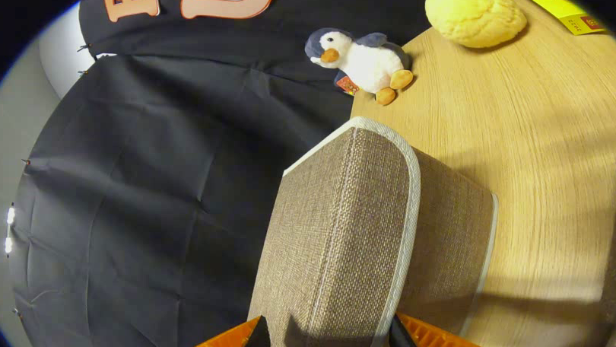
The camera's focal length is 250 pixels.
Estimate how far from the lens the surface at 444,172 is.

17.4 centimetres.

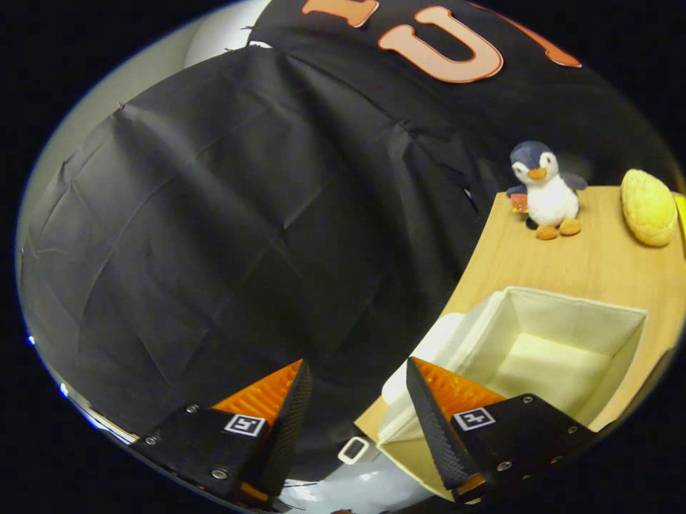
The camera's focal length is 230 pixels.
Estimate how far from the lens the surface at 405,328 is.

87.1 centimetres.

